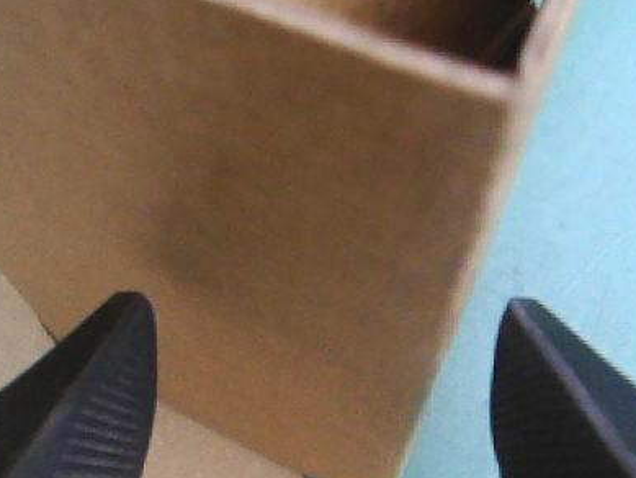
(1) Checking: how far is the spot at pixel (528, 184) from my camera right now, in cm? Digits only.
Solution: 25.3
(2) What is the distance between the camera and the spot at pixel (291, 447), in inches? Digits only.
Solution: 8.0
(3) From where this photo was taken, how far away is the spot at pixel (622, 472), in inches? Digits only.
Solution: 3.1
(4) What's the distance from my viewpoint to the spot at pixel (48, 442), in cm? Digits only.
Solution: 8.2
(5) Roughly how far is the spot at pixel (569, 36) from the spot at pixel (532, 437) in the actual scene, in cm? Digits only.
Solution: 19.8
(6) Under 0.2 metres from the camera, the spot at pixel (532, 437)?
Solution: yes
